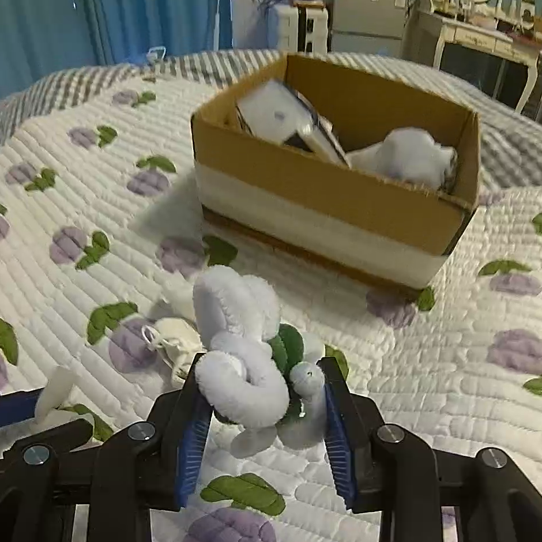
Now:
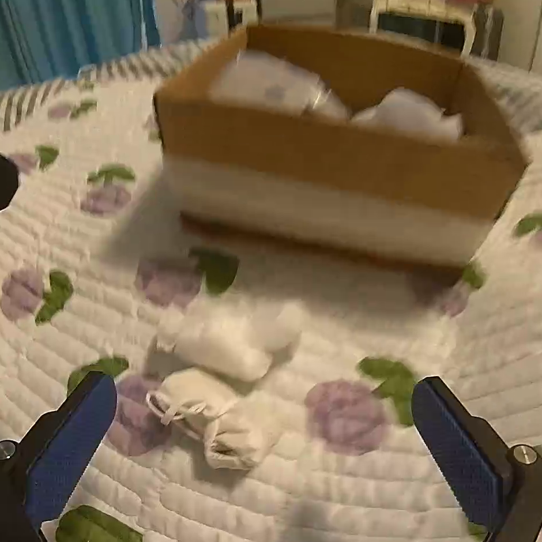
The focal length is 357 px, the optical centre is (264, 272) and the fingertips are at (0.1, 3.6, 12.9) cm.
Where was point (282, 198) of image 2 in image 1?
[276, 208]
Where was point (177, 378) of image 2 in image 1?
[166, 321]
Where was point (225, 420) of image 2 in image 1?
[190, 356]
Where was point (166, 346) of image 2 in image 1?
[166, 300]
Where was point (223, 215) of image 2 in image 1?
[232, 213]
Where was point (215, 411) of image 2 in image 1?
[185, 348]
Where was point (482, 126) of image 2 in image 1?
[464, 175]
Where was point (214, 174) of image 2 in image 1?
[227, 182]
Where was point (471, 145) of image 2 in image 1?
[426, 191]
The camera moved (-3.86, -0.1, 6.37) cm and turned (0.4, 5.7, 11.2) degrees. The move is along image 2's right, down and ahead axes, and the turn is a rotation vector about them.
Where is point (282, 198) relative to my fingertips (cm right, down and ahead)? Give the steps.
Same point in image 1: (276, 208)
Lens distortion: small
With the camera's turn undone = (276, 208) rotated by (-0.4, -5.7, -11.2) degrees = (228, 213)
Parallax in x = 228 - 282 = -54 px
Pixels from centre = 228 - 264 = -36 px
Depth = (focal length · move right - pixels from centre · move ahead) / parallax = (357 · (-3.86) - (-36) · 6.37) / (-54) = (-1378.02 - (-229.32)) / (-54) = -1148.7 / (-54) = 21.3 cm
Right of the camera = (x - centre x) · depth / focal length = (282 - 264) · 21.3 / 357 = 1.1 cm
Down from the camera = (y - centre y) · depth / focal length = (198 - 272) · 21.3 / 357 = -4.4 cm
Offset = (right, down, depth) - fingertips = (1.1, -4.4, 21.3) - (0.1, 3.6, 12.9) = (1.0, -8.0, 8.4) cm
If I closed now, would that point be between the fingertips? no
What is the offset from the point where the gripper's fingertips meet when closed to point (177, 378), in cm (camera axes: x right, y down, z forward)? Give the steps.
Same point in image 1: (166, 321)
Lens distortion: small
With the camera's turn undone = (166, 321) rotated by (-0.4, -5.7, -11.2) degrees = (139, 347)
Parallax in x = 139 - 177 = -38 px
Pixels from centre = 139 - 264 = -125 px
Depth = (focal length · move right - pixels from centre · move ahead) / parallax = (357 · (-3.86) - (-125) · 6.37) / (-38) = (-1378.02 - (-796.25)) / (-38) = -581.77 / (-38) = 15.3 cm
Right of the camera ≈ -4.0 cm
Down from the camera ≈ 4.8 cm
Offset = (right, down, depth) - fingertips = (-4.0, 4.8, 15.3) - (0.1, 3.6, 12.9) = (-4.1, 1.2, 2.4) cm
If I closed now, would that point be between the fingertips? no
